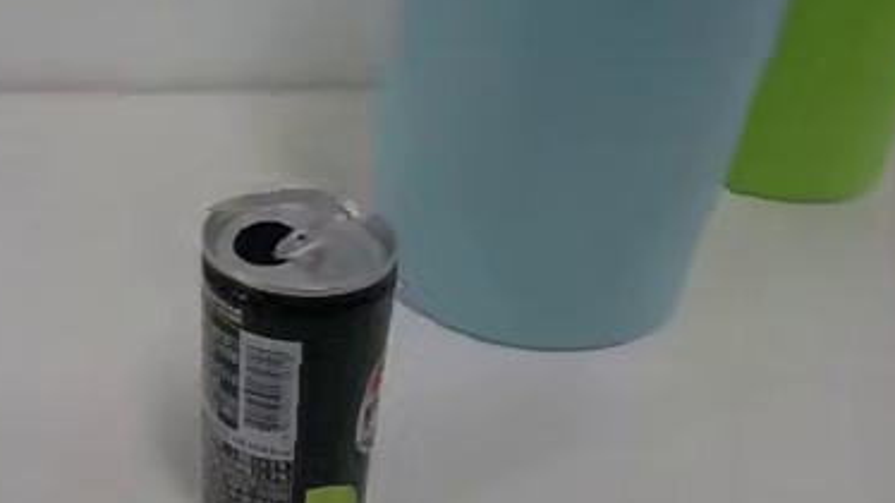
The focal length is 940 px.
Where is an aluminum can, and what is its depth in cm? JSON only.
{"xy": [297, 377], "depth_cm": 24.7}
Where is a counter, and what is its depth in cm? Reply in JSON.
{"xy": [51, 317], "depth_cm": 39.3}
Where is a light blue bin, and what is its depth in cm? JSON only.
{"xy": [601, 5], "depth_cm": 31.3}
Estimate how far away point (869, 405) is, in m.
0.392
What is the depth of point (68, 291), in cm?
41.1
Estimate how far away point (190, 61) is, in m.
0.572
